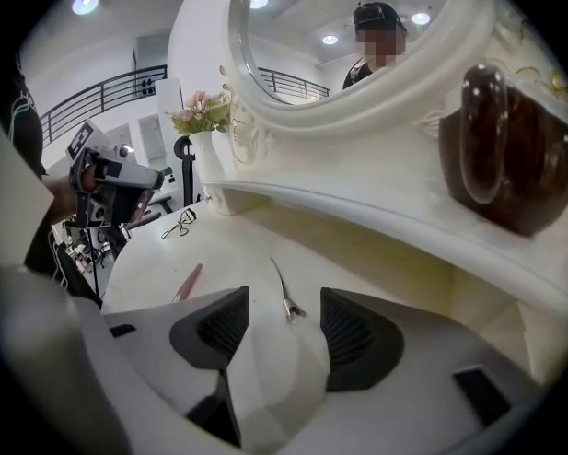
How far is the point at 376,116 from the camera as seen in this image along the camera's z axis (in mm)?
106

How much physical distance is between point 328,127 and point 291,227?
16.3cm

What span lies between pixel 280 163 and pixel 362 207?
236mm

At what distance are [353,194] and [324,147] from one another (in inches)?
5.35

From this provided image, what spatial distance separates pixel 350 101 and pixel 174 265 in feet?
1.079

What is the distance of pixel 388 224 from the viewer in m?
0.058

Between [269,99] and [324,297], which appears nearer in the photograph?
[324,297]

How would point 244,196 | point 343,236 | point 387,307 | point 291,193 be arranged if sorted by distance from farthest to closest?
point 244,196 → point 343,236 → point 291,193 → point 387,307

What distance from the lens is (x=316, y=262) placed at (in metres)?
0.161

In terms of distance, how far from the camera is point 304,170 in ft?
0.717

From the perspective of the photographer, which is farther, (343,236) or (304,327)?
(343,236)

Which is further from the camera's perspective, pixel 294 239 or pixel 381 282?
pixel 294 239

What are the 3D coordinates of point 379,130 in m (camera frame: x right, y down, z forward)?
(0.109, -0.109, 0.119)

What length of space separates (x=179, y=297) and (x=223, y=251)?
0.091 metres

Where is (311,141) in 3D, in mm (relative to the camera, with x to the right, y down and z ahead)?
(43, -132, 190)

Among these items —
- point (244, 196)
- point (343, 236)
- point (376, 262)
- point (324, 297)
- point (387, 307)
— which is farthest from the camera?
point (244, 196)

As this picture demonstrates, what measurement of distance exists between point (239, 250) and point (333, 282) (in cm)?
13.6

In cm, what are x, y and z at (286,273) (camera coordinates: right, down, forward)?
(0.3, 5.2, 15.4)

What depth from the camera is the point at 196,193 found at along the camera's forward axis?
1164 millimetres

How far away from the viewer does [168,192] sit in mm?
1131

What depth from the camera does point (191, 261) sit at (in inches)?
7.48

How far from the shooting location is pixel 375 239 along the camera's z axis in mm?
176

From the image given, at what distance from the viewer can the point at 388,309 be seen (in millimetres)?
54
